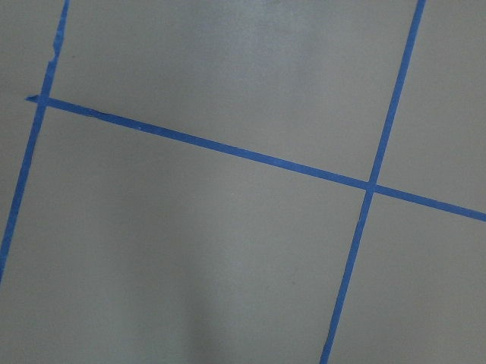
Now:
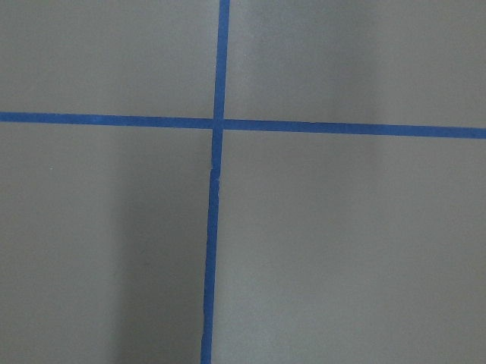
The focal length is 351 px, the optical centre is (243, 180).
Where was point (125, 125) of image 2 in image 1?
[299, 172]
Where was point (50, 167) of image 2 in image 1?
[231, 193]
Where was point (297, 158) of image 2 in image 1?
[421, 225]
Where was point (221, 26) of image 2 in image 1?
[389, 112]
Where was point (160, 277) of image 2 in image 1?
[301, 295]
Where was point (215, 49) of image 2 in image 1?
[380, 128]
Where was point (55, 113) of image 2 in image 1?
[244, 149]
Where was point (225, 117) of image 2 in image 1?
[377, 183]
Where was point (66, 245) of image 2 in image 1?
[232, 257]
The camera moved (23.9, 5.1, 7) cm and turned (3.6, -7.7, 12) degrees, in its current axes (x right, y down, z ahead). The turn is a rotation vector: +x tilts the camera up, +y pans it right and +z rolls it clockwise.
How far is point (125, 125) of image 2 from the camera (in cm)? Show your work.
Match in image 1: (299, 172)
Lens distortion: small
Corrected for the turn = (299, 172) rotated by (-3.6, 7.7, -12) degrees = (348, 177)
Disparity in x = 348 - 125 = 223 px
Pixels from centre = 348 - 243 = 105 px
Depth = (focal length · move right - pixels from centre · move ahead) / disparity = (351 · 23.9 - 105 · 7) / 223 = (8388.9 - 735) / 223 = 7653.9 / 223 = 34.3 cm
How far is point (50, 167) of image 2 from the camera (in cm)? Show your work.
Match in image 1: (231, 193)
Lens distortion: small
Corrected for the turn = (231, 193) rotated by (-3.6, 7.7, -12) degrees = (283, 212)
Disparity in x = 283 - 50 = 233 px
Pixels from centre = 283 - 243 = 40 px
Depth = (focal length · move right - pixels from centre · move ahead) / disparity = (351 · 23.9 - 40 · 7) / 233 = (8388.9 - 280) / 233 = 8108.9 / 233 = 34.8 cm
